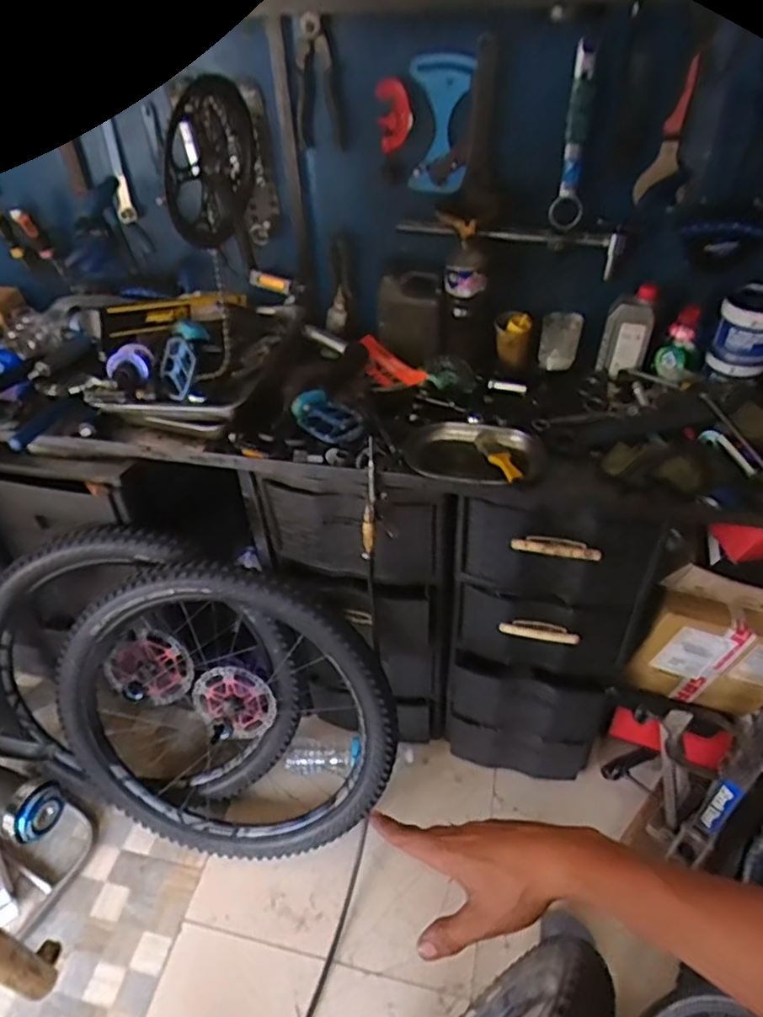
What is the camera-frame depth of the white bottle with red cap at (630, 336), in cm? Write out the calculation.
Edge pixels: (639, 287), (616, 377)
Actual size across the view ≈ 17.0 cm
Size in the image = √((639 − 616)² + (377 − 287)²) = 93 px
Focal length ≈ 630 px
Distance = focal length × actual size / size in the image = 630 × 17.0 / 93 = 115.2 cm
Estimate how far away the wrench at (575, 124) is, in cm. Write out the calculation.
Edge pixels: (594, 43), (562, 233)
Actual size across the view ≈ 30.4 cm
Size in the image = √((594 − 562)² + (233 − 43)²) = 193 px
Distance = focal length × actual size / size in the image = 630 × 30.4 / 193 = 99.2 cm
